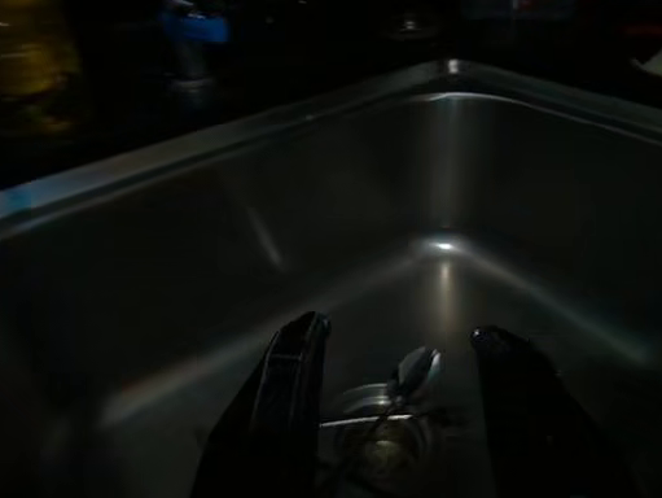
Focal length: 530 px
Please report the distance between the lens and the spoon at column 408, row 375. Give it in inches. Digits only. 18.5
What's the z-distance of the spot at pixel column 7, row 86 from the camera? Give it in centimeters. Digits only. 39.9
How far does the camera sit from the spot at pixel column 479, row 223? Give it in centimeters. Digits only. 54.8
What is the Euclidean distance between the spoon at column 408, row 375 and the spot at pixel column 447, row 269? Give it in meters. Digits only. 0.139
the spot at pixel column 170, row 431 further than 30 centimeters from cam yes
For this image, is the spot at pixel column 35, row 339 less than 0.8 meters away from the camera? yes
